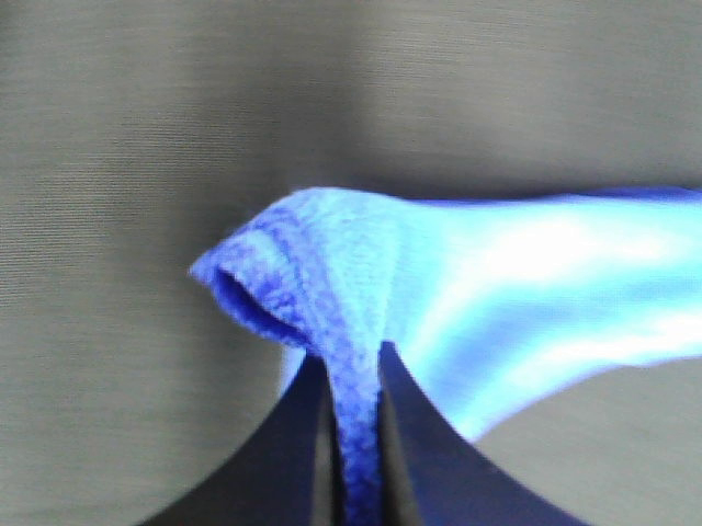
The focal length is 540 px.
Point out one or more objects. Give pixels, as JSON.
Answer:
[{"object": "towel", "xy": [357, 329]}]

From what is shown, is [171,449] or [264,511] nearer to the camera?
[264,511]

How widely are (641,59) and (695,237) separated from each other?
88mm

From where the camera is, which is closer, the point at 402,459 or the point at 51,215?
the point at 402,459

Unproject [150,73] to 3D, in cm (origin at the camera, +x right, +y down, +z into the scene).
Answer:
(-7.6, -6.3, 20.8)

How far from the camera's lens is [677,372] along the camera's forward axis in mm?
281

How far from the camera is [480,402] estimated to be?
9.55 inches

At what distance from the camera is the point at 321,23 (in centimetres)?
22.5

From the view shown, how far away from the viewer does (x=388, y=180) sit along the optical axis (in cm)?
24.1

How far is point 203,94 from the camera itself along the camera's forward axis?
214 mm

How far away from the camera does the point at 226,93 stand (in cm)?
21.6

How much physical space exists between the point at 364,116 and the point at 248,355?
4.51 inches

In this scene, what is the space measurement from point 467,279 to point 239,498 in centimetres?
18.1

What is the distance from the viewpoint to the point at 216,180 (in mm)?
220

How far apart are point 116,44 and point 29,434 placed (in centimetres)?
15.5

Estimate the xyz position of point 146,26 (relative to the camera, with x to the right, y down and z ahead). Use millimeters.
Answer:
(-76, -80, 206)

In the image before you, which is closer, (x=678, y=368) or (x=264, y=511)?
(x=264, y=511)

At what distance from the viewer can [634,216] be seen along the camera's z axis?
246 millimetres
